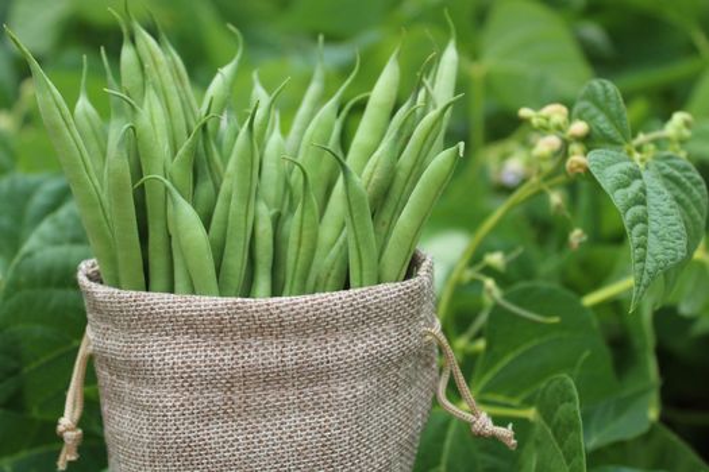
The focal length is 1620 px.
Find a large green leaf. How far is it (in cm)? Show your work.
Position in the image: (543, 348)
Edge pixels: (485, 349), (605, 345)
Size in the image = sqrt((605 - 485)**2 + (349 - 345)**2) = 120 px
Physical size ~ 5.3 cm
Depth = focal length * physical size / size in the image = 1620 * 5.3 / 120 = 71.5 cm
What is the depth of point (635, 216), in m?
0.563
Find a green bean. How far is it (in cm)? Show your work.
Position in the image: (73, 166)
Edge pixels: (6, 26), (116, 285)
Size in the image = sqrt((116 - 6)**2 + (285 - 26)**2) = 281 px
Physical size ~ 9.6 cm
Depth = focal length * physical size / size in the image = 1620 * 9.6 / 281 = 55.3 cm
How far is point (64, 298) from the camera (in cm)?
66.8
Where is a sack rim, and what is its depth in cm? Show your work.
Position in the image: (164, 296)
Edge pixels: (83, 290), (431, 274)
Size in the image = sqrt((431 - 83)**2 + (290 - 274)**2) = 348 px
Physical size ~ 12.4 cm
Depth = focal length * physical size / size in the image = 1620 * 12.4 / 348 = 57.7 cm
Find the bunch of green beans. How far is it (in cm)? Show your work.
Position in the image: (249, 175)
Edge pixels: (62, 163), (443, 184)
Size in the image = sqrt((443 - 62)**2 + (184 - 163)**2) = 382 px
Physical size ~ 13.3 cm
Depth = focal length * physical size / size in the image = 1620 * 13.3 / 382 = 56.4 cm
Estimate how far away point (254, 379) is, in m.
0.541
